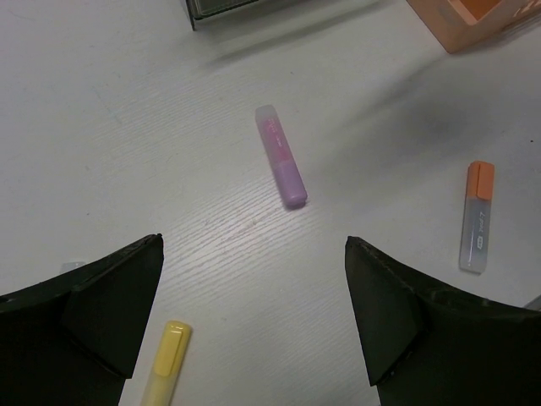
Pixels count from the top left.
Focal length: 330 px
How far away does the yellow highlighter at 166,359 sit from the point where this was shot, in inches? Round it.
11
Need to know the nearer one: the spot at pixel 258,63 or the orange-capped marker at 478,215.
orange-capped marker at 478,215
Estimate the real-world distance between the spot at pixel 401,375 and the orange-capped marker at 478,215. (in inches) Round it.
12
Is the camera closer to the spot at pixel 487,194 than to the spot at pixel 328,28? (yes/no)
yes
How far does the camera sit from the purple highlighter at 281,156, in inches? Round it.
14
